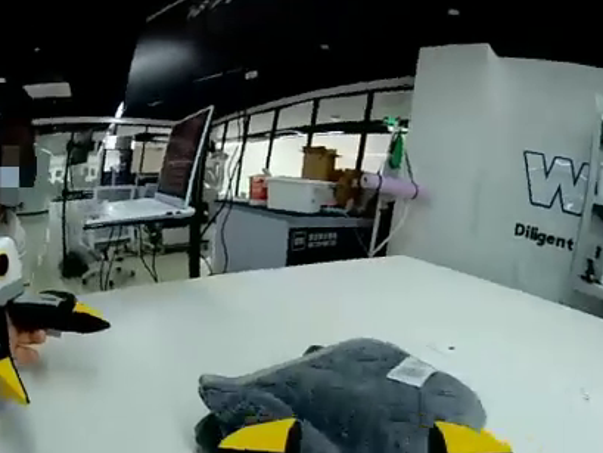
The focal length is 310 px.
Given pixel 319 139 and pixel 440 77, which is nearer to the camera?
pixel 440 77

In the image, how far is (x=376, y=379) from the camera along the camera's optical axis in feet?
0.724

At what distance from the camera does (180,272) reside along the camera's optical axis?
11.079 ft

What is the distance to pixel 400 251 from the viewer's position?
110.16 inches

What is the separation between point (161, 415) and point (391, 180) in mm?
2281

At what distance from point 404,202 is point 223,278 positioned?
2436mm

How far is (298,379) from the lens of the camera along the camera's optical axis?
22.3 cm

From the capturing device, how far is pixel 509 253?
216.2 cm

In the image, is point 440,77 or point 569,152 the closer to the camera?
point 569,152

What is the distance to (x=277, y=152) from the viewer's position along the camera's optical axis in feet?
17.381

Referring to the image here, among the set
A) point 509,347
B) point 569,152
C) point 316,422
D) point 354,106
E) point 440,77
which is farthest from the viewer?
point 354,106

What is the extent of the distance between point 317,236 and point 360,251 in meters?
0.557

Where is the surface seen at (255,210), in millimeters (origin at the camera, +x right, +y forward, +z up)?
(-366, 2463, 133)

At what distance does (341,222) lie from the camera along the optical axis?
8.143 ft

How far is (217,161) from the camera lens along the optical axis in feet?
14.568

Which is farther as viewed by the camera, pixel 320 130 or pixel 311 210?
pixel 320 130

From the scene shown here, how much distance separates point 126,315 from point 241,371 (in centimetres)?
23.7

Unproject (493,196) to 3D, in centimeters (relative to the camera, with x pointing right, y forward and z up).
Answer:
(159.2, 226.2, 30.4)

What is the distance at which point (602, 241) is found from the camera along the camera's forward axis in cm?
164.1

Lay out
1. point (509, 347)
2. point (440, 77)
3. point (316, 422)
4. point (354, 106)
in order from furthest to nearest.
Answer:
point (354, 106) > point (440, 77) > point (509, 347) > point (316, 422)

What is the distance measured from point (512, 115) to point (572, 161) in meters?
0.679

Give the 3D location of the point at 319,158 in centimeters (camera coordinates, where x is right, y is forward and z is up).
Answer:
(14.9, 286.9, 63.7)

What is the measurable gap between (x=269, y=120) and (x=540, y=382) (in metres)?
5.753
